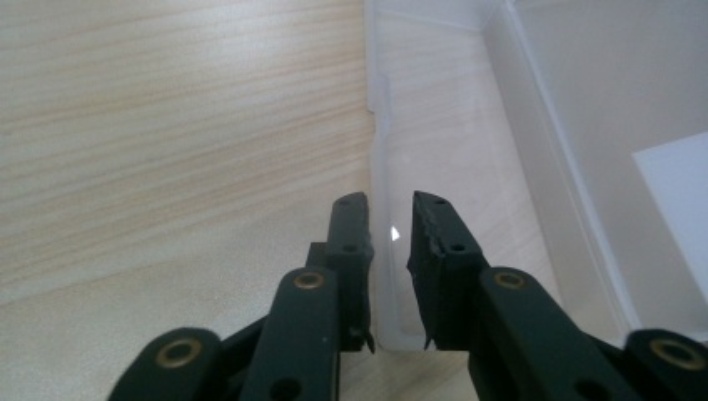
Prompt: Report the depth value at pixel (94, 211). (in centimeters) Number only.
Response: 11.1

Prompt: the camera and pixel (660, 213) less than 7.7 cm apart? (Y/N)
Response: N

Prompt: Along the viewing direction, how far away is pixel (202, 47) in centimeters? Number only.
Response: 15.5

